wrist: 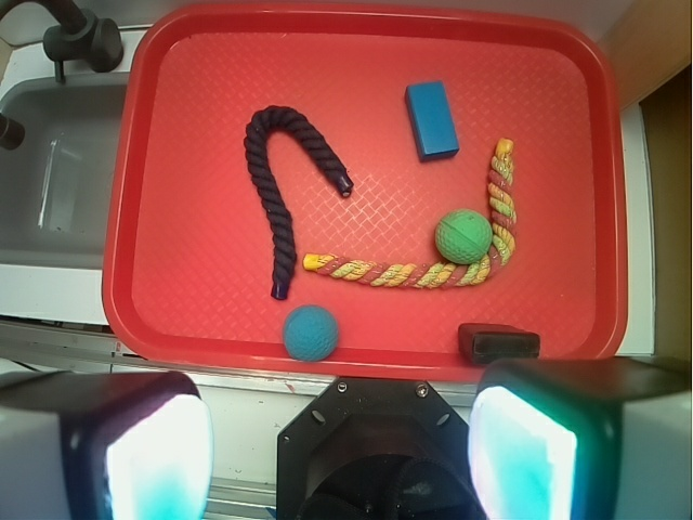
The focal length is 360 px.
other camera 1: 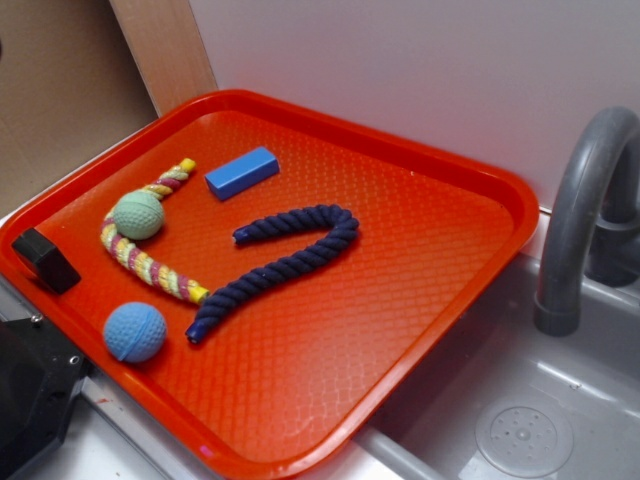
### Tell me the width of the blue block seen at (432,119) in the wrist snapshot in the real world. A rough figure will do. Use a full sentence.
The span of the blue block seen at (432,119) in the wrist snapshot from edge to edge is 3 cm.

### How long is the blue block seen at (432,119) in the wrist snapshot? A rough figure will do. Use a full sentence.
The length of the blue block seen at (432,119) in the wrist snapshot is about 7 cm.

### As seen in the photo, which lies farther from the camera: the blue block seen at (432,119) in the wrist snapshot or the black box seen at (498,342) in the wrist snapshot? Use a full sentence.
In terms of distance to the camera, between the blue block seen at (432,119) in the wrist snapshot and the black box seen at (498,342) in the wrist snapshot the larger belongs to the blue block.

